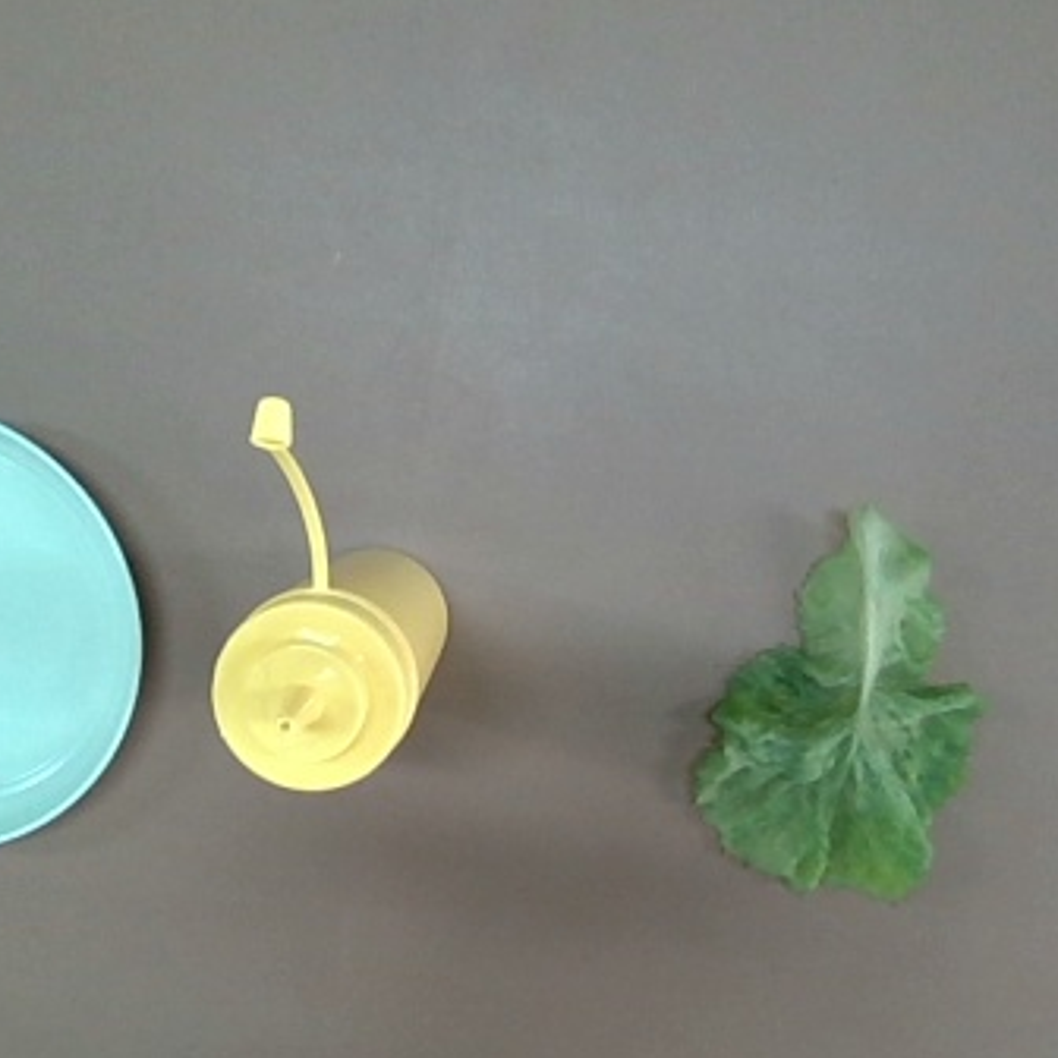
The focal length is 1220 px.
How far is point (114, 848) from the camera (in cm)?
56.7
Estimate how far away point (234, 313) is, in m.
0.517
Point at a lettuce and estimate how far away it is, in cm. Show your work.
Location: (845, 725)
Opposite edges: (776, 876), (931, 566)
Apparent size = √((931 − 776)² + (876 − 566)²) = 347 px
Real size ≈ 15.3 cm
Depth = focal length × real size / apparent size = 1220 × 15.3 / 347 = 53.8 cm
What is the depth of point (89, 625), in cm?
53.8
